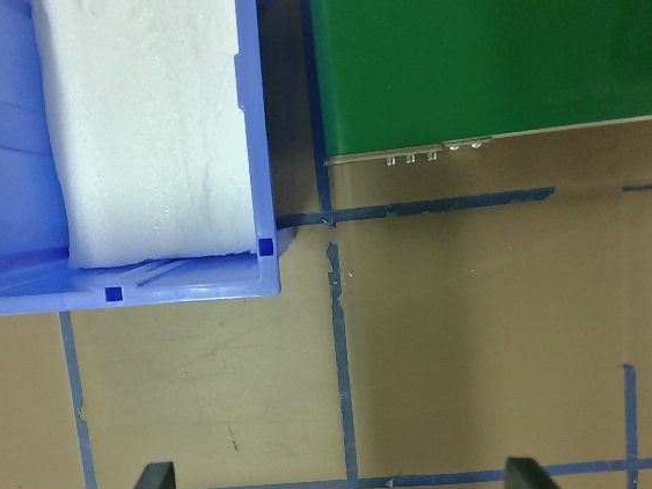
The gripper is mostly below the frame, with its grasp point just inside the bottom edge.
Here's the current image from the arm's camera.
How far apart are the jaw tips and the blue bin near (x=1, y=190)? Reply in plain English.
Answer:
The gap between the jaw tips and the blue bin near (x=1, y=190) is about 31.6 cm.
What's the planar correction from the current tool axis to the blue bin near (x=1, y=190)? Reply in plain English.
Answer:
The alignment correction needed for the blue bin near (x=1, y=190) in the tool frame is 21.2 cm to the left and 9.5 cm up.
